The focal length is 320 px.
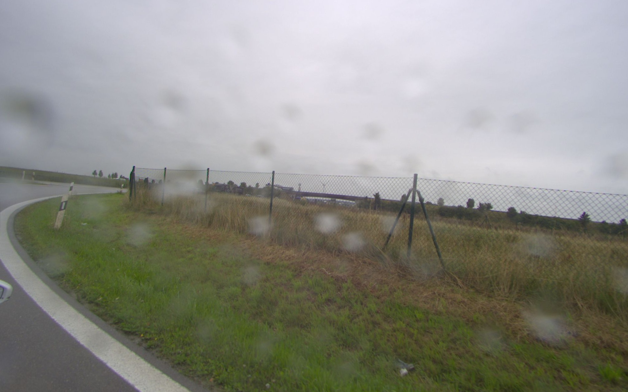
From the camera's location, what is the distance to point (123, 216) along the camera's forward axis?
11803mm

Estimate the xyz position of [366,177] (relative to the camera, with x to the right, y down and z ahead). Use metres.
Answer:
(1.00, -0.51, 6.33)

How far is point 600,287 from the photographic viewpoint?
458cm

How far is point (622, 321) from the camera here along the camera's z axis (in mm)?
4258

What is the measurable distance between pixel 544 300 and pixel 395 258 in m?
2.23

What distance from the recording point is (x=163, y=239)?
8.39 m

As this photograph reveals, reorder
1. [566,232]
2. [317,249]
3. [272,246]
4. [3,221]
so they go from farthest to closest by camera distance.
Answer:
[566,232]
[3,221]
[272,246]
[317,249]

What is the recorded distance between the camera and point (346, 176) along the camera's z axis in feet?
21.2

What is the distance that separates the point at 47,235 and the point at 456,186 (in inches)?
358

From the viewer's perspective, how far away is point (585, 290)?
4.62 meters

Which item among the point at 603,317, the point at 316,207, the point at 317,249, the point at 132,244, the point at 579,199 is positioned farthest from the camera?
the point at 316,207

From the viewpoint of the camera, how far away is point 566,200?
471 cm

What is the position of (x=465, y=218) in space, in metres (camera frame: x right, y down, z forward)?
(18.68, 1.63, 40.18)

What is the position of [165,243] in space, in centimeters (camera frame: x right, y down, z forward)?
(-374, 93, 808)

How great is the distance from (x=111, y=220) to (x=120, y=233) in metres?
2.12

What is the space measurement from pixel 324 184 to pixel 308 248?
1.38m

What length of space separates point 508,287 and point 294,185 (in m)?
4.58

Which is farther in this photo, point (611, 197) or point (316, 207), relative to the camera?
point (316, 207)

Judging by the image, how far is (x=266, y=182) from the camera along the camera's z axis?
805 centimetres

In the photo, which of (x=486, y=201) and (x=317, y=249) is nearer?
(x=486, y=201)

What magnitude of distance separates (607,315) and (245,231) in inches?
281

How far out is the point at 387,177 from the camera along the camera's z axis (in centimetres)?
593

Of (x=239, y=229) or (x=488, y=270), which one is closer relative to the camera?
(x=488, y=270)
